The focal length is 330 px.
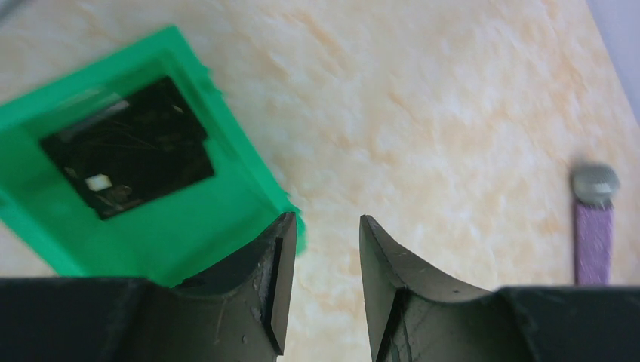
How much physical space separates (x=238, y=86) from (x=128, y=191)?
11.3 centimetres

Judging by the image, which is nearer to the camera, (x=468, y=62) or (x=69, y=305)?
(x=69, y=305)

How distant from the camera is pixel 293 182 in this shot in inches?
11.46

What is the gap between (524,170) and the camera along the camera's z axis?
0.423m

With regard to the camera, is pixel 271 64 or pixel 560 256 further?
pixel 560 256

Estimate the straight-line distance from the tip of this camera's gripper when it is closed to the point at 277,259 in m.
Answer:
0.055

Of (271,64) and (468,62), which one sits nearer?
(271,64)

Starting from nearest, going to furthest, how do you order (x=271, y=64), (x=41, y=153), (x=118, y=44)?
(x=41, y=153) → (x=118, y=44) → (x=271, y=64)

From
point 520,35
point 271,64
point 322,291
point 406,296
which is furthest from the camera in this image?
point 520,35

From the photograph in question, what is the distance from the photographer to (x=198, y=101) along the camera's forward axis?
7.44 inches

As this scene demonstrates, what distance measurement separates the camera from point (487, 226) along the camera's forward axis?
0.407 metres

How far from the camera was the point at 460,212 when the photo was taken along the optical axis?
38.4cm

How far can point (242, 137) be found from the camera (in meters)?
0.189

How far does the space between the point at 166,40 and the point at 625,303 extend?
0.643ft

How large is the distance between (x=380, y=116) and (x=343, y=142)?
0.048 m

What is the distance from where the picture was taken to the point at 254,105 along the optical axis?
0.268 meters

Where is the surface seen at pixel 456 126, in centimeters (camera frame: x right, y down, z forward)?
(14.6, -6.1, 36.3)

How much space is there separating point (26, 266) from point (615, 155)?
2.417ft

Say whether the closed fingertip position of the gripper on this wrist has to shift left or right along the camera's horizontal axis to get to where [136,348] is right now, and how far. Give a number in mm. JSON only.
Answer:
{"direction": "left", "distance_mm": 19}

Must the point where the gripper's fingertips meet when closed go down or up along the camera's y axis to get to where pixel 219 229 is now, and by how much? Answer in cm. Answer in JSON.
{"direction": "down", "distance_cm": 2.0}

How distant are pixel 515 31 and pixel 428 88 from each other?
0.149 metres

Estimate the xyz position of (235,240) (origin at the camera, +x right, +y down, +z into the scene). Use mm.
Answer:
(-76, 50, 273)

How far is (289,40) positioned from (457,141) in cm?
21.6

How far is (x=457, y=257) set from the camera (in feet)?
1.288

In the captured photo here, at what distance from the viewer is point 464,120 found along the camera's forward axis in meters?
0.367

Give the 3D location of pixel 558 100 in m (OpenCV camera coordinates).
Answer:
(0.313, -0.108, 0.434)

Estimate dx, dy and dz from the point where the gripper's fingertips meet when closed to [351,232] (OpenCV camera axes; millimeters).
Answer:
(26, 32, 175)
